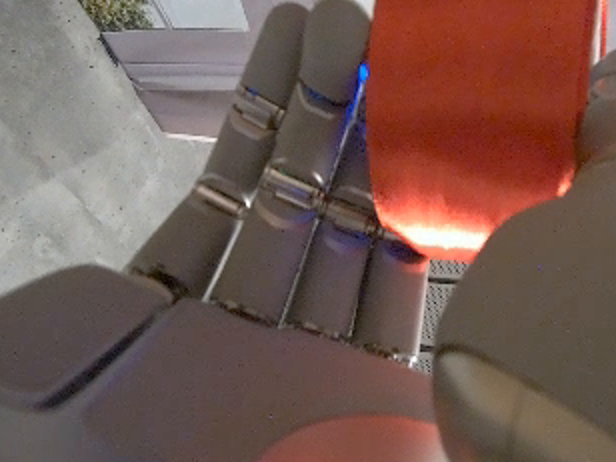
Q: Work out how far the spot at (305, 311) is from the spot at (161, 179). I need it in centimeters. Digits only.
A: 94.8
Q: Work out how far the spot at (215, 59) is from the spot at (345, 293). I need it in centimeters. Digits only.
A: 64.9
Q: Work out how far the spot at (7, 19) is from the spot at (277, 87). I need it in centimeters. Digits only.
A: 73.8
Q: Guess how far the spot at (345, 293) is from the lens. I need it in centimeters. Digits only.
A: 11.2
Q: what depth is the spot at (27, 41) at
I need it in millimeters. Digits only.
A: 715
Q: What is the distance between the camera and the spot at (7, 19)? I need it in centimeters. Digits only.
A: 68.8
